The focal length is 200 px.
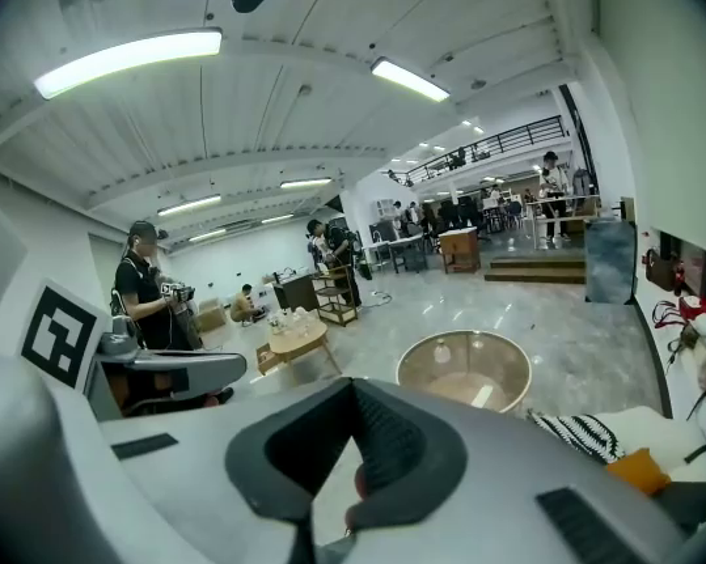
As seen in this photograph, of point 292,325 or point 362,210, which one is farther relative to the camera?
point 362,210

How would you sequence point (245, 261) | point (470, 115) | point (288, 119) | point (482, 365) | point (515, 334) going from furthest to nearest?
point (245, 261), point (470, 115), point (288, 119), point (515, 334), point (482, 365)

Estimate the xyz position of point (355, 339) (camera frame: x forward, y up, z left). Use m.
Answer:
(2.198, -0.654, -0.029)

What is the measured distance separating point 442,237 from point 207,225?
5.649 m

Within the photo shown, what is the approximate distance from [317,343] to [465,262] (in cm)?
313.4

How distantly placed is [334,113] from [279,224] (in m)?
3.499

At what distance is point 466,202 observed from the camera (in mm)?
3551

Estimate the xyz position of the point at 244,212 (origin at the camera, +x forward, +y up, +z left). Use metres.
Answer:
(4.747, 1.841, 2.898)

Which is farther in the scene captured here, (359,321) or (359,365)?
(359,321)

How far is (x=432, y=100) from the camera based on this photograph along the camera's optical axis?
2.183 meters

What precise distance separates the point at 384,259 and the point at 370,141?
3.010 meters

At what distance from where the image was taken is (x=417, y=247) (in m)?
4.414

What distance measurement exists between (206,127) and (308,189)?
3.410m

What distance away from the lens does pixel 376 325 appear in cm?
240.2

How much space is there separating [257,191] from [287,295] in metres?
3.029

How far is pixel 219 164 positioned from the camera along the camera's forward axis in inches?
90.96

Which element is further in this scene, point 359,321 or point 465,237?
point 465,237

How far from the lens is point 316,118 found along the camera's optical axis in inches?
86.98

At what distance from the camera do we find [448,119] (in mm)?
2618

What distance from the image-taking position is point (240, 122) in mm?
1779

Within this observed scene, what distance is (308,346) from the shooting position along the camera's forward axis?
151.5cm

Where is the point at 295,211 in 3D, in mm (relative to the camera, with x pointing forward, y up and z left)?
(5257, 1976, 1617)

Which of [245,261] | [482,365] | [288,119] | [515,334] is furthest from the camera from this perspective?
[245,261]
